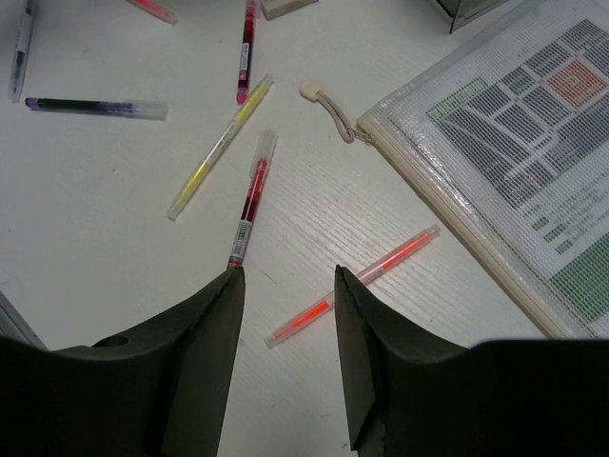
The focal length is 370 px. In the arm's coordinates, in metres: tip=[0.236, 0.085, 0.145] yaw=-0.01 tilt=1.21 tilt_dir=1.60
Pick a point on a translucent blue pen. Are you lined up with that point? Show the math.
Translucent blue pen: at (24, 35)
Spot straight below the gripper: (311, 313)
Offset right in the image ~ -0.299 m
Offset up in the image ~ 0.280 m
Image right, in the arm's axes = (cos(yaw), sin(yaw)) = (cos(-0.01), sin(-0.01)) = (1.000, -0.010)
Image up, in the arm's axes = (-sin(yaw), cos(yaw)) = (0.010, 1.000)
Move = offset right * image right + offset up * image up = -0.299 * (1.000, -0.010) + 0.280 * (0.010, 1.000) = (-0.296, 0.283) m
Target = tip + move = (0.236, 0.085) + (-0.296, 0.283) = (-0.060, 0.368) m
Distance to move = sqrt((-0.296)**2 + 0.283**2) = 0.410 m
Lined up (within 0.02 m)? 0.410 >= 0.02, so no
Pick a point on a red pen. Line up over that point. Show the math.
Red pen: at (267, 142)
Spot straight below the gripper: (311, 313)
Offset right in the image ~ -0.037 m
Offset up in the image ~ 0.140 m
Image right, in the arm's axes = (cos(yaw), sin(yaw)) = (cos(-0.01), sin(-0.01)) = (1.000, -0.010)
Image up, in the arm's axes = (-sin(yaw), cos(yaw)) = (0.010, 1.000)
Move = offset right * image right + offset up * image up = -0.037 * (1.000, -0.010) + 0.140 * (0.010, 1.000) = (-0.036, 0.140) m
Target = tip + move = (0.236, 0.085) + (-0.036, 0.140) = (0.200, 0.225) m
Distance to move = sqrt((-0.036)**2 + 0.140**2) = 0.145 m
Lined up before moving (within 0.02 m)? 0.145 >= 0.02, so no
